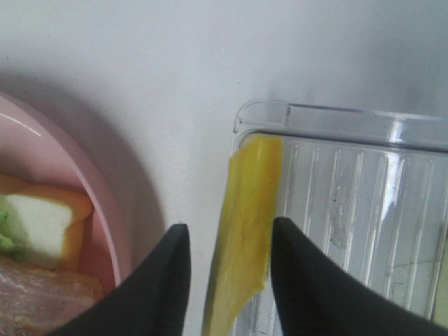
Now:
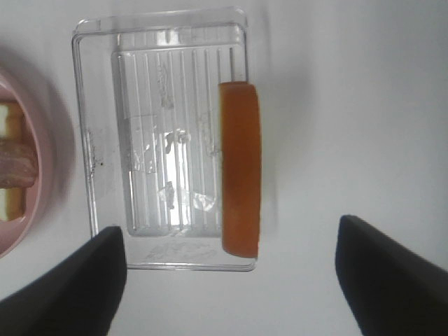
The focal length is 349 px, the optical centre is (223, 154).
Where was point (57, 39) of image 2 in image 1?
[167, 99]
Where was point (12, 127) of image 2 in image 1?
[71, 239]
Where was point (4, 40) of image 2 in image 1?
[76, 84]
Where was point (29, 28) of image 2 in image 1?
[122, 72]
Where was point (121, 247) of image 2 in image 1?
on the gripper
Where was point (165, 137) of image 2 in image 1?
hidden
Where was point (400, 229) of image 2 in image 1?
out of view
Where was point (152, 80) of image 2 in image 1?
[319, 193]
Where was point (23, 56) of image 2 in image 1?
[104, 116]
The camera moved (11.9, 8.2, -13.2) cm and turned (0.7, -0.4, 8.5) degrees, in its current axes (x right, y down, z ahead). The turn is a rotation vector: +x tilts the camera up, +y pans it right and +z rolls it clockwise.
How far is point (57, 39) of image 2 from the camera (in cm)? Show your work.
Same point in image 1: (167, 99)
Lens distortion: small
Corrected for the turn = (167, 99) rotated by (-0.7, 0.4, -8.5) degrees = (162, 112)
Shift in x = 162 - 57 = 105 px
Pixels from centre = 162 - 223 = -61 px
Depth = (focal length * move right - pixels from centre * move ahead) / shift = (349 * 11.9 - (-61) * (-13.2)) / 105 = (4153.1 - 805.2) / 105 = 3347.9 / 105 = 31.9 cm
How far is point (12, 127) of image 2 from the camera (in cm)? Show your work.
Same point in image 1: (71, 239)
Lens distortion: small
Corrected for the turn = (71, 239) rotated by (-0.7, 0.4, -8.5) degrees = (88, 265)
Shift in y = 265 - 127 = 138 px
Pixels from centre = 265 - 154 = 111 px
Depth = (focal length * move down - pixels from centre * move ahead) / shift = (349 * 8.2 - 111 * (-13.2)) / 138 = (2861.8 - (-1465.2)) / 138 = 4327 / 138 = 31.4 cm
